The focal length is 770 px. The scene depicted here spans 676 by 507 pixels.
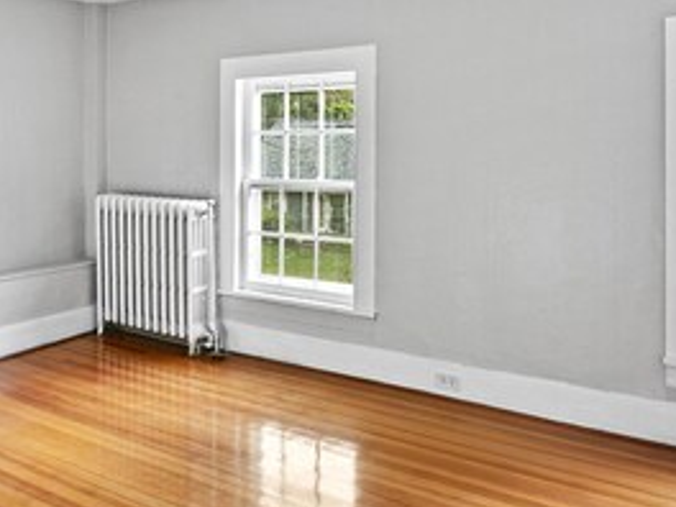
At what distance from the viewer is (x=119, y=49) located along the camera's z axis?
537 cm

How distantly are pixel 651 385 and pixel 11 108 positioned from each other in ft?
13.4

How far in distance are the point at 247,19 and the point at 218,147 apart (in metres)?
0.86

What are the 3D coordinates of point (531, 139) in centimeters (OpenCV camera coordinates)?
(95, -59, 395)

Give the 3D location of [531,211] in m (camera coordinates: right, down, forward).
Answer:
(0.94, -0.23, 3.98)

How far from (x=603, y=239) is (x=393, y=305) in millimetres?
1184

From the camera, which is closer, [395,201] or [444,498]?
[444,498]

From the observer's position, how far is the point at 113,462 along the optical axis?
131 inches

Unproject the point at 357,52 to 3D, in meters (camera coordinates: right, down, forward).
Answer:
(0.10, -1.17, 4.36)

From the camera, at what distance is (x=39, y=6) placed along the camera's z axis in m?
4.98

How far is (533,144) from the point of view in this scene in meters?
3.94

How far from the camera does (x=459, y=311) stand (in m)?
4.24

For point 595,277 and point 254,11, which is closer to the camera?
point 595,277

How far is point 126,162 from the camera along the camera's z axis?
5.42 m

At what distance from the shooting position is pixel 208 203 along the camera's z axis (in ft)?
16.3

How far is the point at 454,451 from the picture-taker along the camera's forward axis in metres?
3.59

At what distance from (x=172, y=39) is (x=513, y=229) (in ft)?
8.72

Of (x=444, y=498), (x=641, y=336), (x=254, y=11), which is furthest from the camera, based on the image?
(x=254, y=11)

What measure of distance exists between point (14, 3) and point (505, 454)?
13.3 feet

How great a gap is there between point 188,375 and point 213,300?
26.0 inches

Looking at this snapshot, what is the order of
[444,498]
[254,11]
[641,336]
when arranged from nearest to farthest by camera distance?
1. [444,498]
2. [641,336]
3. [254,11]

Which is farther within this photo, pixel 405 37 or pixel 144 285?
pixel 144 285

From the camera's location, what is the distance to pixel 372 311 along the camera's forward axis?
448cm
